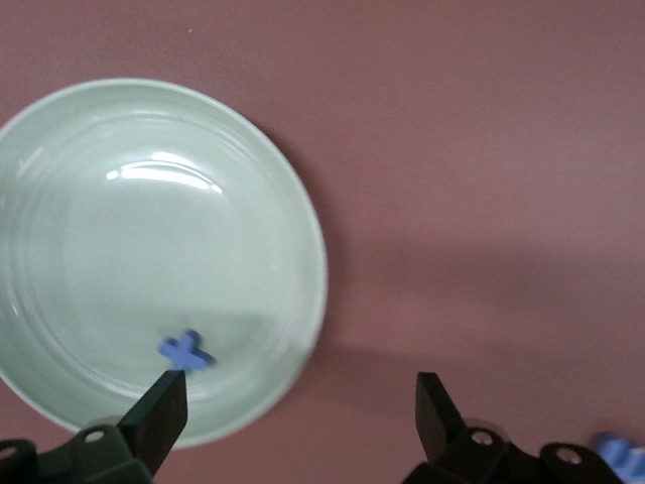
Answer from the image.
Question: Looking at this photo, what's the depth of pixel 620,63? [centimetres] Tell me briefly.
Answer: Measured from the camera, pixel 620,63 is 20.9 centimetres away.

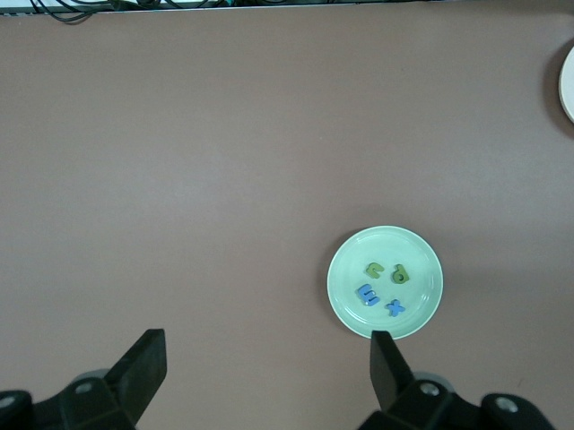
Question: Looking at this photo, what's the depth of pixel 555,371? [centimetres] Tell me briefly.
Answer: Measured from the camera, pixel 555,371 is 62.2 centimetres away.

